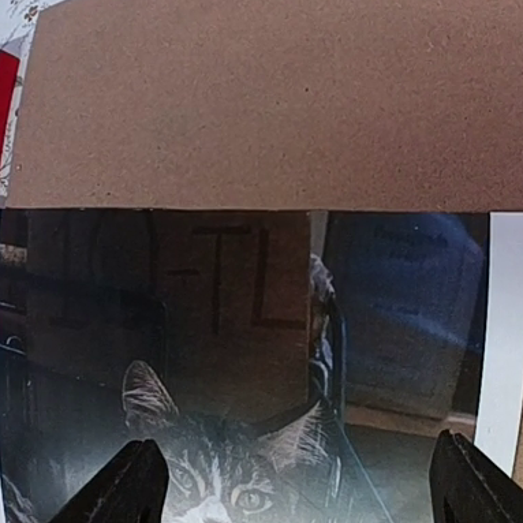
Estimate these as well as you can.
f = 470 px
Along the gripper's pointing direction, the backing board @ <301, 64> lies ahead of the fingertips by 14 centimeters.
